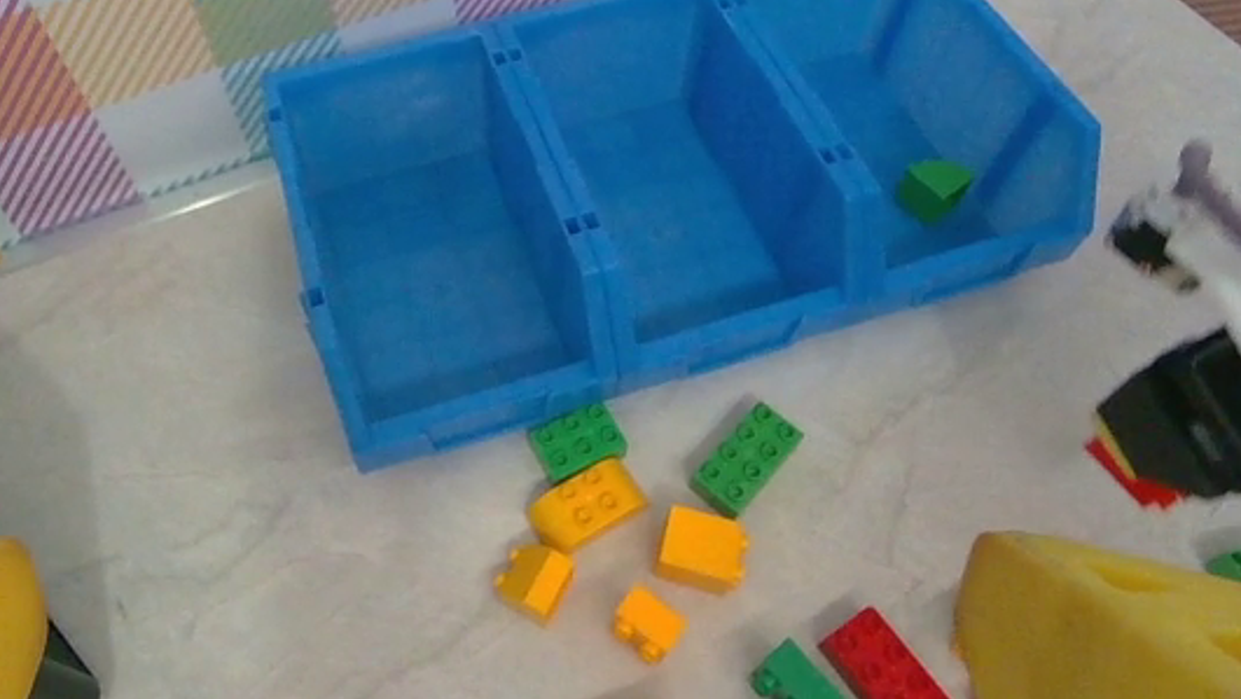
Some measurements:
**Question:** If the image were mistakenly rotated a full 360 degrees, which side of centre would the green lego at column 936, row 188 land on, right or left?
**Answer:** Right

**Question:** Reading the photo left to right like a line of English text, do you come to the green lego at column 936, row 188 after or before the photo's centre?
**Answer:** After

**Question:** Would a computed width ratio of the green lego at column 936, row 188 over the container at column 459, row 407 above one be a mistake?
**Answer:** Yes

